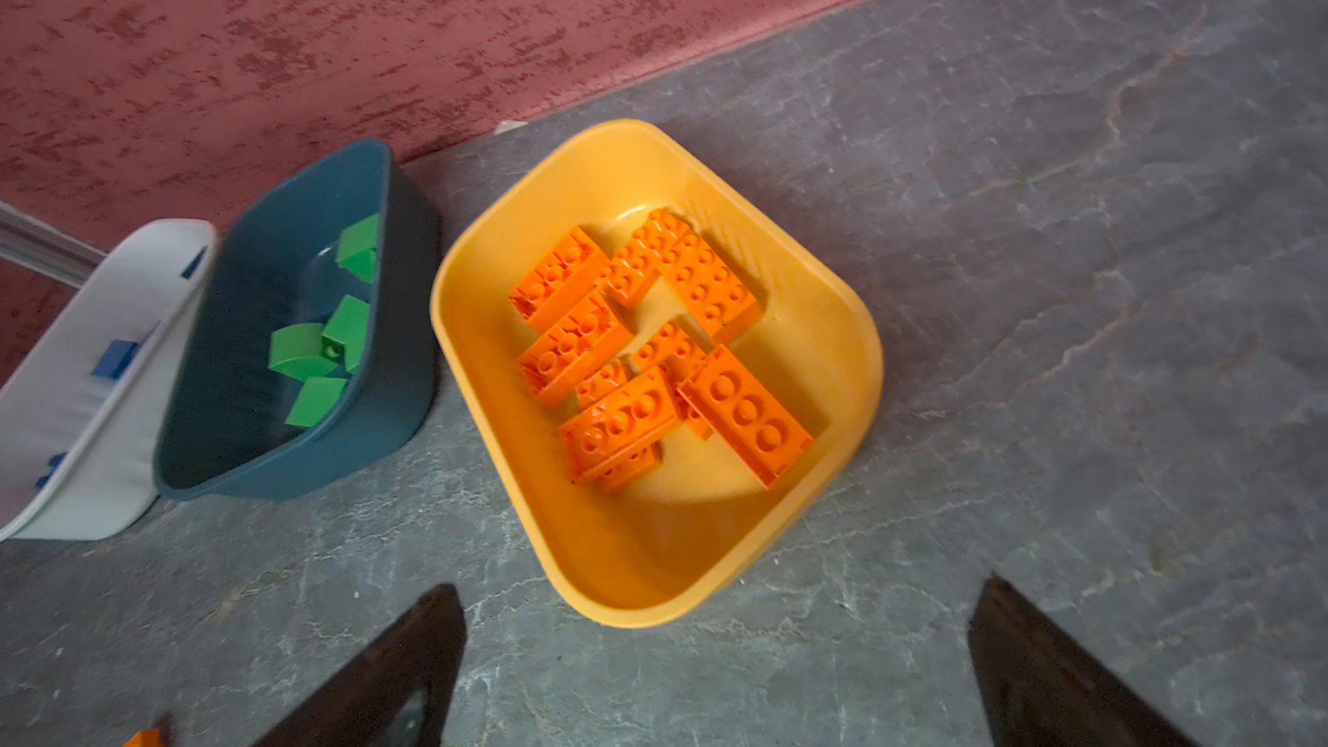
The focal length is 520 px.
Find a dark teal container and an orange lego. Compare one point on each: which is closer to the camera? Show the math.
Dark teal container: pixel (233, 449), depth ≈ 35.5 cm
Orange lego: pixel (722, 391), depth ≈ 26.3 cm
Depths: 26.3 < 35.5
Closer: orange lego
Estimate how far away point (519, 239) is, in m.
0.335
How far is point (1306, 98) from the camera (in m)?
0.255
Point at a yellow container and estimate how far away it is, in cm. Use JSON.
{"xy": [639, 552], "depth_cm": 25.9}
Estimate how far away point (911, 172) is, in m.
0.310
